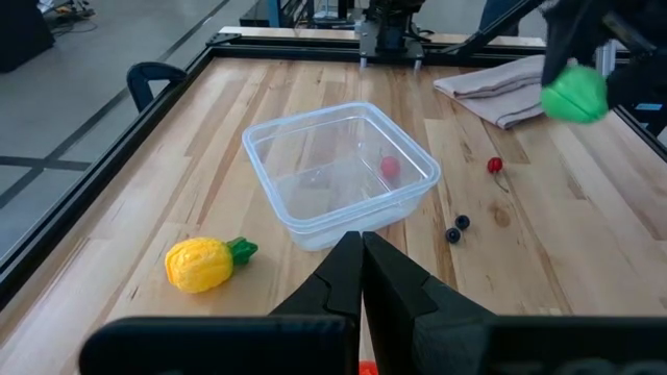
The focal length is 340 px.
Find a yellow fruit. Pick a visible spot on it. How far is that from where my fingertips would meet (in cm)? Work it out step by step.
Where the fingertips would meet: at (367, 249), depth: about 11.0 cm
Yellow fruit: at (202, 258), depth: about 29.0 cm
Forward = object depth - fingertip depth = 29.0 - 11.0 = 18.0 cm
Right of the fingertips: about -12.5 cm
Down from the fingertips: about 4.0 cm
Straight-line distance = sqrt(forward^2 + right^2 + down^2) = sqrt(18.0^2 + (-12.5)^2 + 4.0^2) = 22.3 cm
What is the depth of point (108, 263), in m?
0.330
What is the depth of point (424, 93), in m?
0.588
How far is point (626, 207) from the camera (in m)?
0.388
